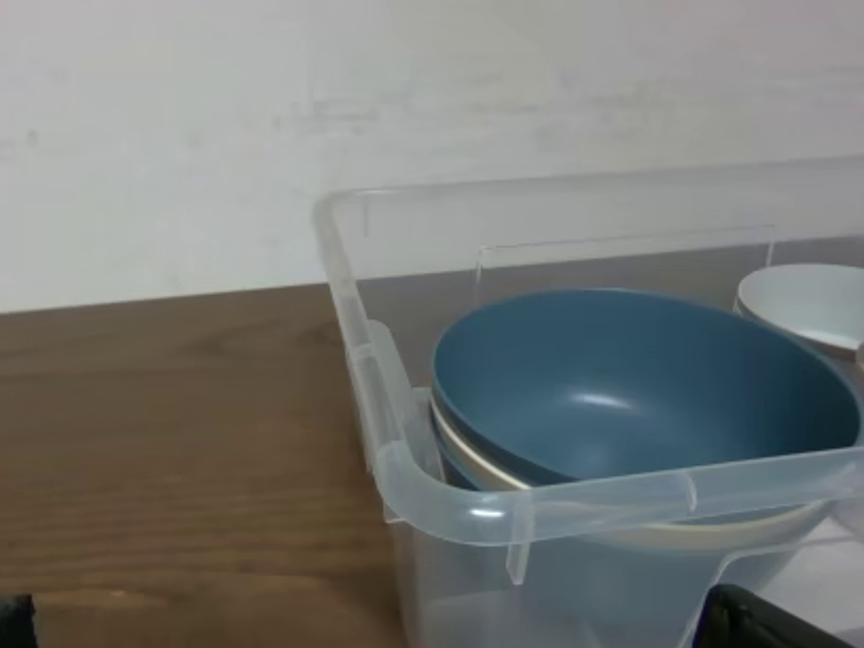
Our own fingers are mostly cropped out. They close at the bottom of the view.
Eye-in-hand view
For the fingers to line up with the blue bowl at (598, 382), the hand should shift 4.9 inches to the right.
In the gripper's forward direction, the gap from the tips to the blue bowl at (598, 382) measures 9.7 inches.
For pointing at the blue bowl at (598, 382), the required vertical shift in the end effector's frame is down.
